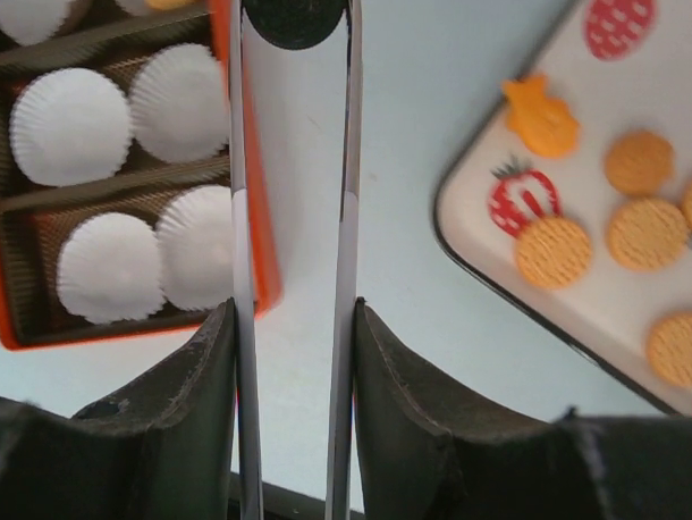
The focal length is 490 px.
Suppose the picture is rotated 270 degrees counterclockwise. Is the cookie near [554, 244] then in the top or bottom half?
Bottom
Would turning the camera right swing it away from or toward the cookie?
Toward
